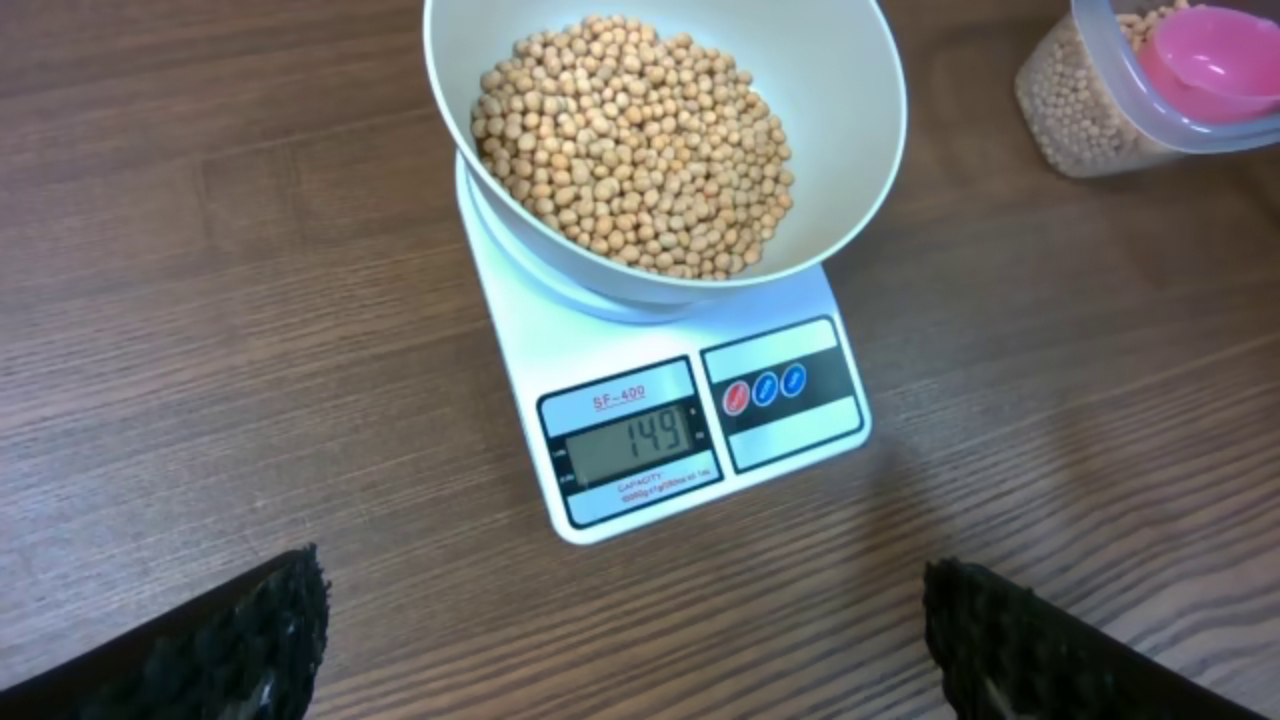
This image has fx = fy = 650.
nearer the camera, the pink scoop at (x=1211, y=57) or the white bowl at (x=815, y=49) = white bowl
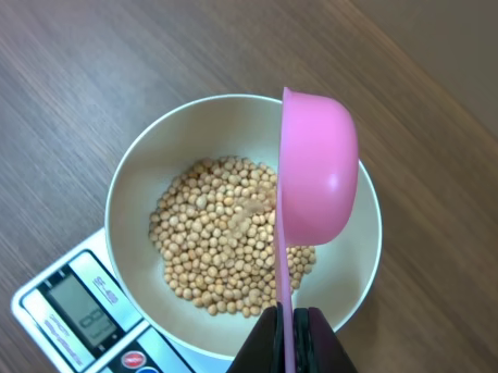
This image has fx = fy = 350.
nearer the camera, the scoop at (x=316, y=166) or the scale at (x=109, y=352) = scoop
